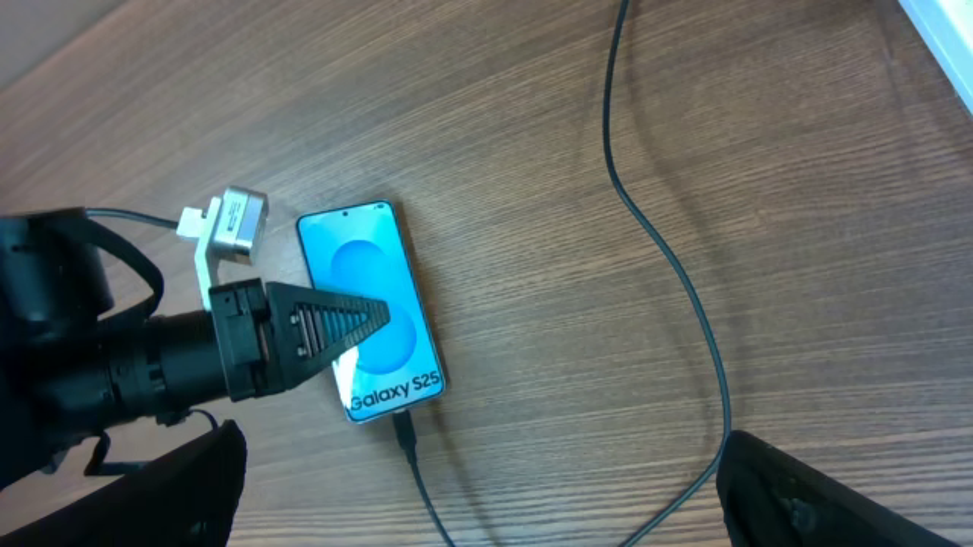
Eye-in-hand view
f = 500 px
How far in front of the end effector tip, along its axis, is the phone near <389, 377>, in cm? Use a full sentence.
The approach-axis offset between the TCP and the phone near <389, 377> is 20 centimeters.
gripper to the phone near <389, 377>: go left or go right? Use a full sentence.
In this image, the phone near <389, 377> sits on the gripper's left.
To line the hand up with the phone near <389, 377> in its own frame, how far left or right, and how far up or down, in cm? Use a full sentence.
The alignment correction needed for the phone near <389, 377> in gripper coordinates is 6 centimeters left and 13 centimeters down.
